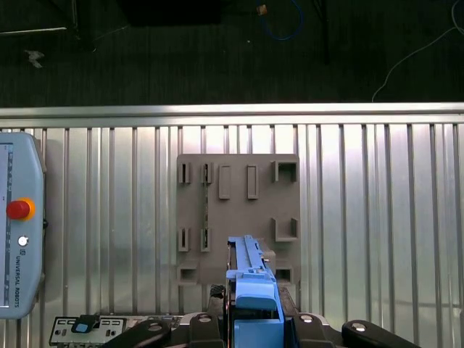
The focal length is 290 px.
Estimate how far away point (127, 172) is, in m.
0.491
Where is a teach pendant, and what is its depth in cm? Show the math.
Pixel: (18, 225)
Edges: (22, 133), (22, 317)
Apparent size = 317 - 133 = 184 px
True size ≈ 29.0 cm
Distance from the camera = focal length · true size / apparent size = 290 · 29.0 / 184 = 45.7 cm
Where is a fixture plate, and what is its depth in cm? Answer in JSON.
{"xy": [218, 218], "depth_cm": 47.7}
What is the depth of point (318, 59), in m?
1.316
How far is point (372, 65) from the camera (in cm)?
131.6
